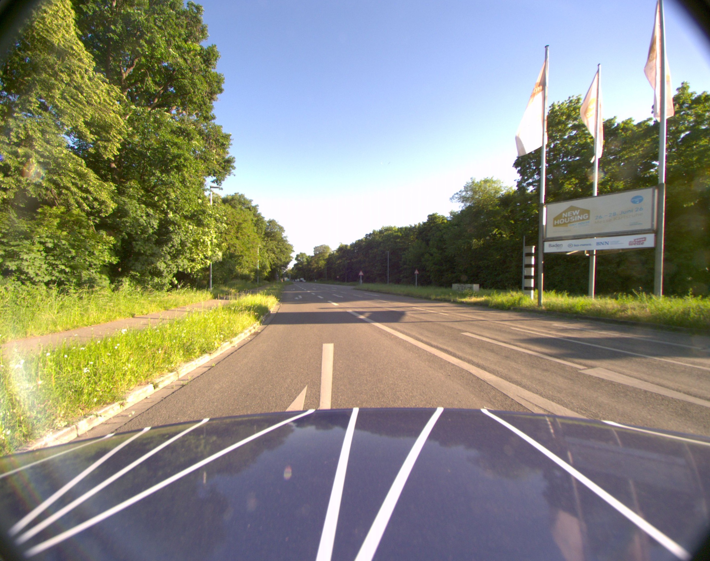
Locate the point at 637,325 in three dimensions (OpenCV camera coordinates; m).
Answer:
(8.42, 1.25, 7.47)

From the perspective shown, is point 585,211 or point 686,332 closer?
point 686,332

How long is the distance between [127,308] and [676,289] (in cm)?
3538

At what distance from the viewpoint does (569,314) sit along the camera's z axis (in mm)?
9304

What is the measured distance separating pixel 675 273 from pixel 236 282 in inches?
1835

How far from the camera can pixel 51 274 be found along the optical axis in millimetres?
8861

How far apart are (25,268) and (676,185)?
36567 mm

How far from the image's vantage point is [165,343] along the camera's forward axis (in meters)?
5.33

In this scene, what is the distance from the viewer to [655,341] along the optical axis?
6234 mm

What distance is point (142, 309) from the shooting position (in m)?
10.2

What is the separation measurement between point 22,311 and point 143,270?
546 centimetres

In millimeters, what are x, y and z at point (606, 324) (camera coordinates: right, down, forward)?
(8037, 1330, 8013)

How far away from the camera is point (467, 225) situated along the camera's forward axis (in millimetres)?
36836

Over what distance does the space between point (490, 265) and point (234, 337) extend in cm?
3461

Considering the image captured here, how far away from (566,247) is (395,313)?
7.49m

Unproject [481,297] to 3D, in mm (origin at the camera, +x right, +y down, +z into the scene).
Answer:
(8160, 960, 16269)

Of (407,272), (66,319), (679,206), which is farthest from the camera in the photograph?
(407,272)

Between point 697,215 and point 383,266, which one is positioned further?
point 383,266

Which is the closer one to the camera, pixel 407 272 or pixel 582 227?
pixel 582 227

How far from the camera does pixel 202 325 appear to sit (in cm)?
697

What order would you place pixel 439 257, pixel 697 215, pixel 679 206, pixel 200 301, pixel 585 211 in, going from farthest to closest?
pixel 439 257, pixel 679 206, pixel 697 215, pixel 200 301, pixel 585 211

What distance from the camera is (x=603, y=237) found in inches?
372

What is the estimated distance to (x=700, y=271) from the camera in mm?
20730
